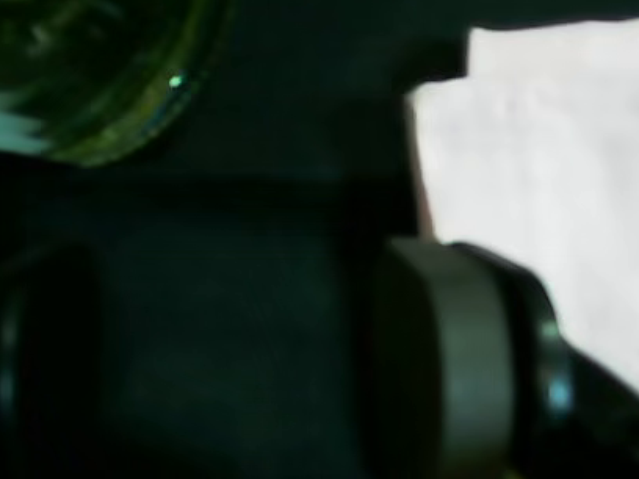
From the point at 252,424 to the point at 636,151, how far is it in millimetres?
111

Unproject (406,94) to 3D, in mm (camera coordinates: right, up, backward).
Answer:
(19, 32, -203)

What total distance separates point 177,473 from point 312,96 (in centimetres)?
10.5

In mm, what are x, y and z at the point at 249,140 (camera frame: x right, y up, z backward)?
(-18, 24, -214)

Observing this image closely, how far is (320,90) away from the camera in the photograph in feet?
0.685

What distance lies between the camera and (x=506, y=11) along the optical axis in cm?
19.7

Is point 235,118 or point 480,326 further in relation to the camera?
point 235,118

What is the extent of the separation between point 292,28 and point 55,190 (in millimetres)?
76

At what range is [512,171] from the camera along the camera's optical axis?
0.642 feet

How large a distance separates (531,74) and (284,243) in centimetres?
6.8

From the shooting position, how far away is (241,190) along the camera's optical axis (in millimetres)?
215

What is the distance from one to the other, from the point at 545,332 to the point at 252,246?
13.4cm

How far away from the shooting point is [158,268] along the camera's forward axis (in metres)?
0.222

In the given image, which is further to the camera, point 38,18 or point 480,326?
point 38,18

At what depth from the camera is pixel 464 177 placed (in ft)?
0.648

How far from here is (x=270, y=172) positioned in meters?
0.213

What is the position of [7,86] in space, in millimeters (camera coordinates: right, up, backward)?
(-75, 36, -205)

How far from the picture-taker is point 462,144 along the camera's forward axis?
19.8 cm

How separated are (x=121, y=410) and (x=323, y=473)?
5.9 centimetres

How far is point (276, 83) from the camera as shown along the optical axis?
0.212 metres
